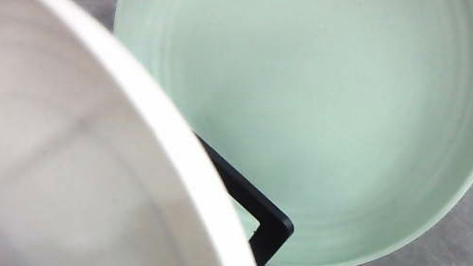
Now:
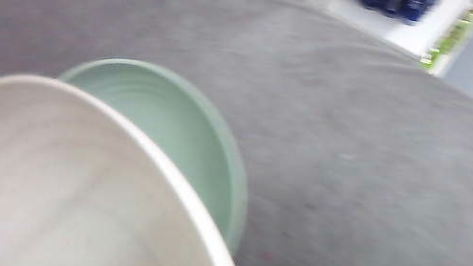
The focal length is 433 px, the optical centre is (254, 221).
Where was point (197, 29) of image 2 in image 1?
out of view
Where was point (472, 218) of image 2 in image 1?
out of view
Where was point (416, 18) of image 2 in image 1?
out of view
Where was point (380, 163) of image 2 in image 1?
out of view
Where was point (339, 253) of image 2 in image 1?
out of view
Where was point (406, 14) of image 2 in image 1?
out of view
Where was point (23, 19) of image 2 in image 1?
out of view
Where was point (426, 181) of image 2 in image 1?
out of view
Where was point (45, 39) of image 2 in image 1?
out of view
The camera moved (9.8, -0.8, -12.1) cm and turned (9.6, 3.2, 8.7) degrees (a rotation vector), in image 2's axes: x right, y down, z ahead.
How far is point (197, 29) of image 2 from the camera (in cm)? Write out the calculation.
Match in image 1: out of view, so can't triangulate
Depth ≈ 65.9 cm
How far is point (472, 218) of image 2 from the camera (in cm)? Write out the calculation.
Match in image 1: out of view, so can't triangulate
Depth ≈ 54.9 cm
